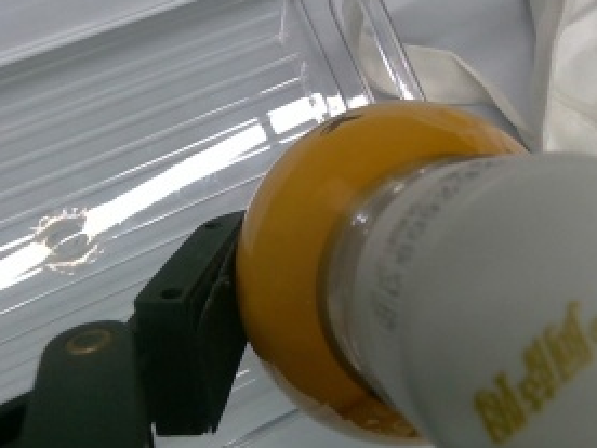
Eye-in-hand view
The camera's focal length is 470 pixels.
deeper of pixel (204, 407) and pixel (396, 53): pixel (396, 53)
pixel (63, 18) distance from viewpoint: 20.1 cm
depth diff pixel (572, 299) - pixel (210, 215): -16.2 cm
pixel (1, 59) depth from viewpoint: 20.0 cm
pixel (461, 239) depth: 4.5 cm
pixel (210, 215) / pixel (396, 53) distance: 11.1 cm
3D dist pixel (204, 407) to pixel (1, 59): 18.6 cm
